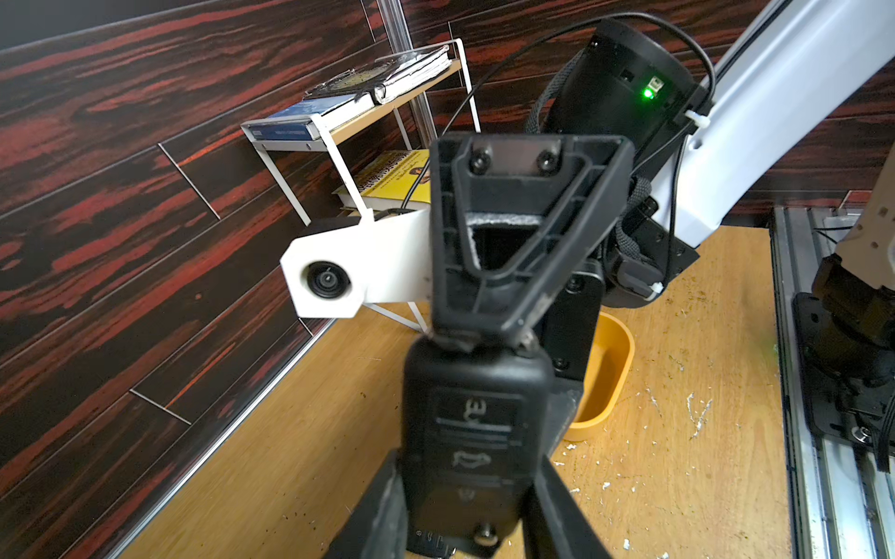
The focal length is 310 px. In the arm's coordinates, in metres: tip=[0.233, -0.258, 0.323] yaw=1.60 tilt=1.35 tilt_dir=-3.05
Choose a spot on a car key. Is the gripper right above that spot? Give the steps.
Car key: at (474, 425)
Where the gripper would land: (458, 459)
Gap right in the image ≈ 0.012 m
Gap up in the image ≈ -0.005 m (as if seen from straight overhead; perspective puts the point's pixel above the landing spot)
Image right, in the arm's axes = (cos(yaw), sin(yaw)) = (cos(1.60), sin(1.60)) = (-0.029, 1.000)
Image up, in the arm's axes = (-sin(yaw), cos(yaw)) = (-1.000, -0.029)
Move = gap right × image right + gap up × image up = 0.012 × (-0.029, 1.000) + (-0.005) × (-1.000, -0.029) = (0.005, 0.012) m
Goal = tip + move = (0.233, -0.258) + (0.005, 0.012) = (0.238, -0.246) m
Distance to move = √(0.005² + 0.012²) = 0.013 m
Lined up (within 0.02 m)? 0.013 < 0.02, so yes
